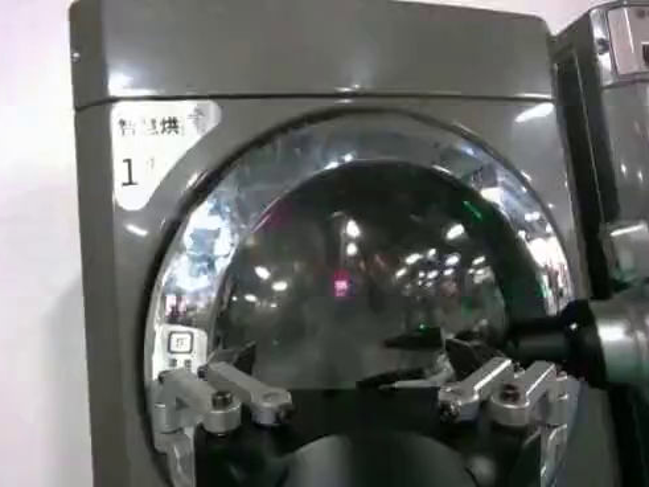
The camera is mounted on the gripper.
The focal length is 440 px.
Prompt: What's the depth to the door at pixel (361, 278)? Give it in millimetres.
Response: Close to 589 mm.

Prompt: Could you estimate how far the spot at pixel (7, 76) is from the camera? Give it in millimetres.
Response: That's 1333 mm.

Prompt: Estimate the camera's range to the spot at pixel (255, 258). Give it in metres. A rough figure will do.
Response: Looks like 0.56 m.

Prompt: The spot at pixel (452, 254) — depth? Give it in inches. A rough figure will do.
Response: Somewhere near 24 in.

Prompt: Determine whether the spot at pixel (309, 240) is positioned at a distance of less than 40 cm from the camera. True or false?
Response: False.

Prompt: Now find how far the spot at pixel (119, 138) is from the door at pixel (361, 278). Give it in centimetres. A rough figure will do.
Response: They're about 35 cm apart.

